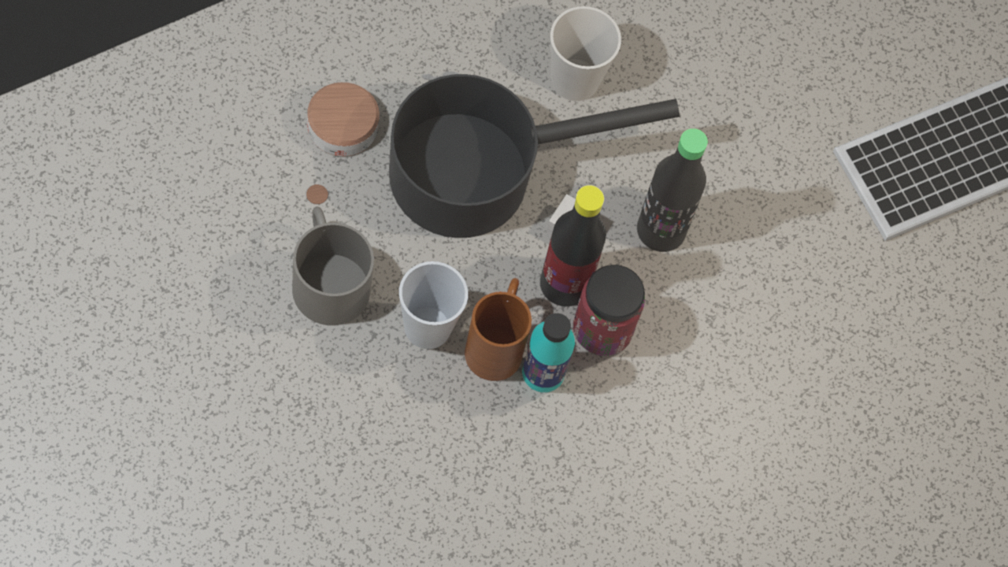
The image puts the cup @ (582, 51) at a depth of 9.6 feet.
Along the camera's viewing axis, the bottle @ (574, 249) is 8.8 feet out.
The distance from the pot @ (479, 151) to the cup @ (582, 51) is 0.6 feet.
